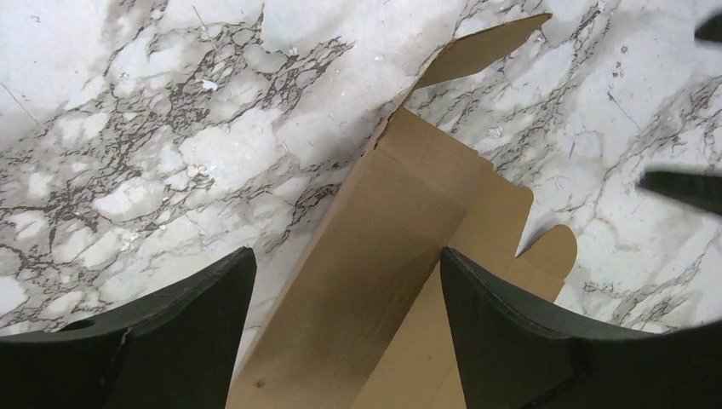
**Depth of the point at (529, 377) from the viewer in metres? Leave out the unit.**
0.072

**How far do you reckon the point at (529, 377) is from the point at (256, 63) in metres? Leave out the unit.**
0.219

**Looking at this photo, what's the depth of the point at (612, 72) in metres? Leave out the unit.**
0.275

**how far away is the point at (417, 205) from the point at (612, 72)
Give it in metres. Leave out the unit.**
0.230

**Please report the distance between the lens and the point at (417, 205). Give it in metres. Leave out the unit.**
0.150

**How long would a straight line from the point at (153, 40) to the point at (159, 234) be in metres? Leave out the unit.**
0.115

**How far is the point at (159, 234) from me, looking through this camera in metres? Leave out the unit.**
0.226

